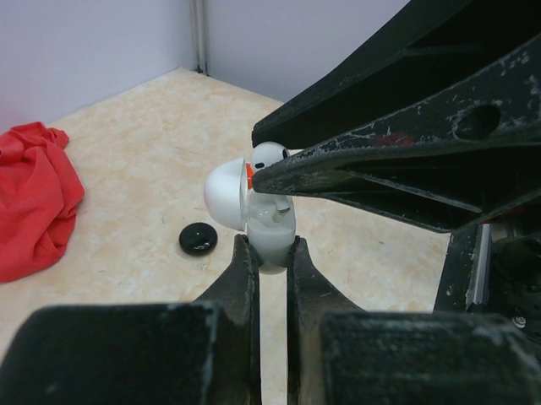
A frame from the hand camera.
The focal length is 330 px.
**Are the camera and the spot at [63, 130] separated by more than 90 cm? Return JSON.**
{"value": false}

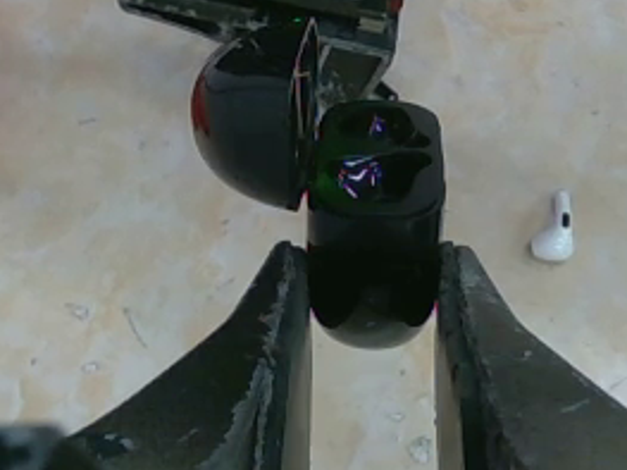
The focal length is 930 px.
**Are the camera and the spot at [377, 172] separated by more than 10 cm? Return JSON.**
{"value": true}

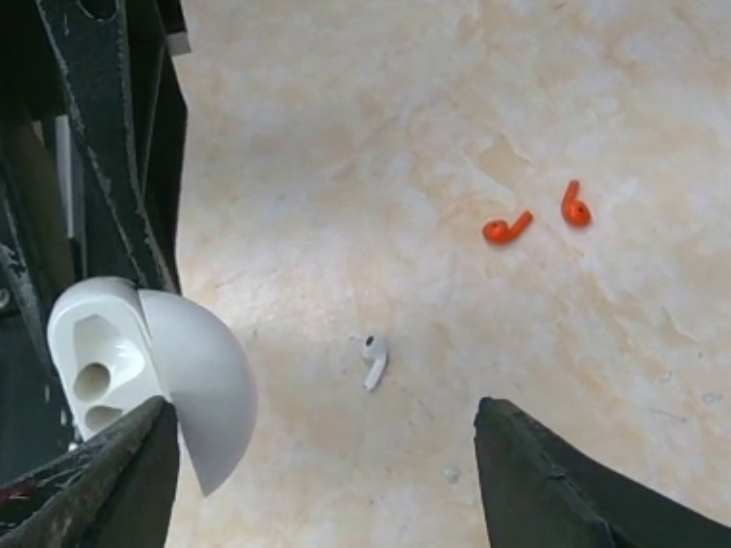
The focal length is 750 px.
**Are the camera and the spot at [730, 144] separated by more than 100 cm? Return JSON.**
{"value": false}

